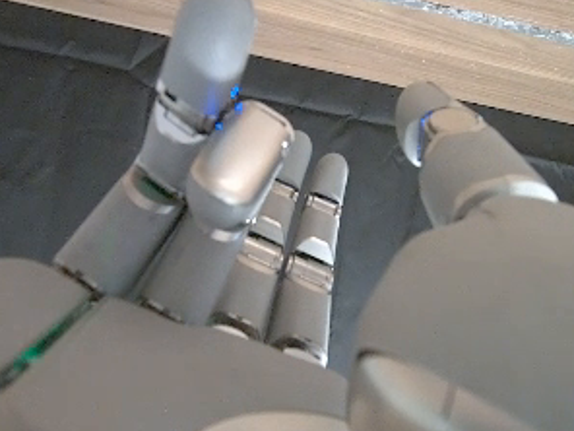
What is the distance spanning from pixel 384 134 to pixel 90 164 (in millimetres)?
393

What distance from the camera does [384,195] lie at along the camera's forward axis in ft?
2.004

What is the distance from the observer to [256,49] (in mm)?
538

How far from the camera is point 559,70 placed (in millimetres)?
436

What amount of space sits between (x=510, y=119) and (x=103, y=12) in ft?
1.852

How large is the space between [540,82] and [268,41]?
11.79 inches

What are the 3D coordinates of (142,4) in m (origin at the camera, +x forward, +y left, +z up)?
(0.441, 0.149, 0.199)

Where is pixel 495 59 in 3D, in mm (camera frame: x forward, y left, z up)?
(438, -203, 141)

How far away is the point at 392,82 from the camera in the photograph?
1.909 ft

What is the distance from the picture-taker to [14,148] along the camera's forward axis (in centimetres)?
53.6

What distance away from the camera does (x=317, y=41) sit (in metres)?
0.469

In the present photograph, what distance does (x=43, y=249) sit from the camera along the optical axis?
546mm

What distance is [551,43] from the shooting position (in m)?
0.375

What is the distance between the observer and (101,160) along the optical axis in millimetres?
549

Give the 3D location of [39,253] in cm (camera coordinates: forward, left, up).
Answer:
(54.6, 32.1, -4.5)

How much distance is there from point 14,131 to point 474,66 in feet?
1.793
